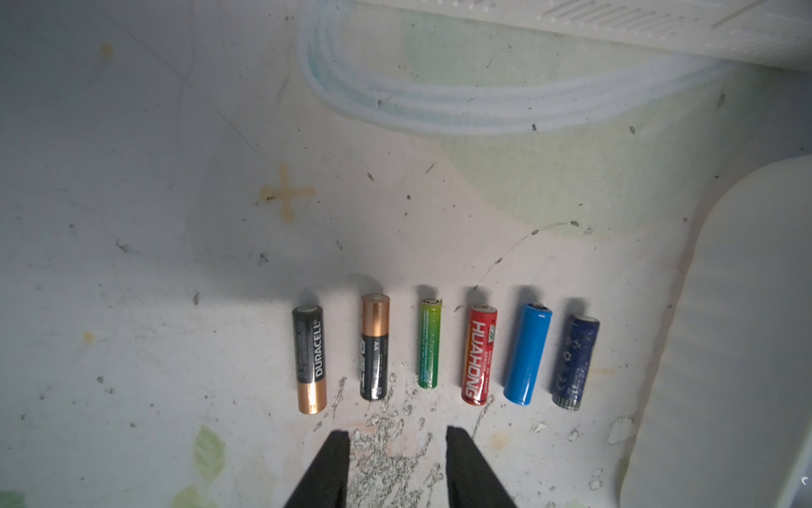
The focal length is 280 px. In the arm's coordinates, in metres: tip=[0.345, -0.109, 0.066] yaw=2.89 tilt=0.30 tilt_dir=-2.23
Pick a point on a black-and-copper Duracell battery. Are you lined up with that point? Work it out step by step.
Black-and-copper Duracell battery: pixel (373, 302)
Going straight down, the gripper lands at: (387, 362)
Gap right in the picture: about -0.006 m
Gap up in the picture: about 0.028 m
Picture right, in the arm's axes = (cos(yaw), sin(yaw)) = (cos(2.89), sin(2.89)) = (-0.969, 0.249)
Picture up, in the arm's axes = (-sin(yaw), cos(yaw)) = (-0.249, -0.969)
Move = gap right * picture right + gap up * picture up = -0.006 * (-0.969, 0.249) + 0.028 * (-0.249, -0.969) = (-0.001, -0.029) m
Target = tip + move = (0.345, -0.109) + (-0.001, -0.029) = (0.344, -0.138) m
Distance to move = sqrt((-0.001)^2 + (-0.029)^2) = 0.029 m
Lined up (within 0.02 m)? 0.029 >= 0.02, so no
